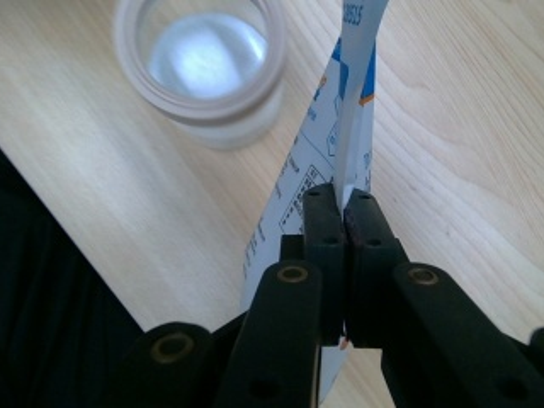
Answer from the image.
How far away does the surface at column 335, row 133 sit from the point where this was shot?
Close to 116 mm.
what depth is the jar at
208 mm from the camera.
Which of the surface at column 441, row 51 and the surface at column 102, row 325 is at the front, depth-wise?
The surface at column 441, row 51 is closest.
